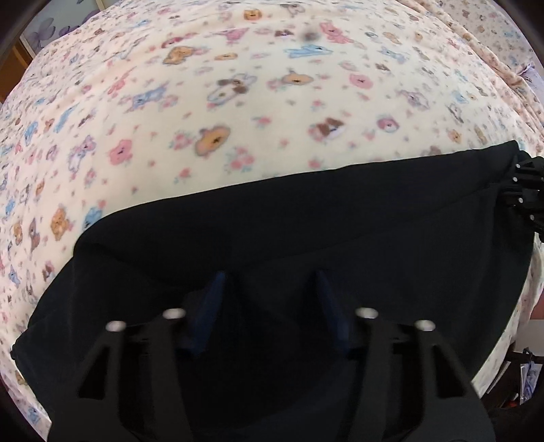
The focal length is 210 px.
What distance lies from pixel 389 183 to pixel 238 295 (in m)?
0.122

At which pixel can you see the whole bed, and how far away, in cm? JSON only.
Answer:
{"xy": [237, 101], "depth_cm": 14.6}

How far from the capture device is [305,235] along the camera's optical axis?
0.118 m

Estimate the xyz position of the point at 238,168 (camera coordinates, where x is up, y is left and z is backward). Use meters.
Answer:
(0.037, 0.022, -0.136)

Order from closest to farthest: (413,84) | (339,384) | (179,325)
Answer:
(179,325)
(339,384)
(413,84)

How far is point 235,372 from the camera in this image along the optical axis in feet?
0.316

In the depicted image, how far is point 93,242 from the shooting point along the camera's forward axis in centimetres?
10.3

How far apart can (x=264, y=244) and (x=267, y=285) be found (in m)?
0.023

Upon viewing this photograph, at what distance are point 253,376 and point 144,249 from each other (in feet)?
0.325

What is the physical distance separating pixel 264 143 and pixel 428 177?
0.437 feet

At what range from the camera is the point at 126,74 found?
5.92 inches

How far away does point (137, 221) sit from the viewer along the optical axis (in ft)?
0.365

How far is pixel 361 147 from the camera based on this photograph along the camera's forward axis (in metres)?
0.145

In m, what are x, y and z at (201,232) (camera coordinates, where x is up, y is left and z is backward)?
(-0.006, 0.040, -0.114)

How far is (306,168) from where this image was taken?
0.455 feet

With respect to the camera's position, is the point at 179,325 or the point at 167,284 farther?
the point at 167,284

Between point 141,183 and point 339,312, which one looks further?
point 141,183

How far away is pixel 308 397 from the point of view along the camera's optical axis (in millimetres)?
92
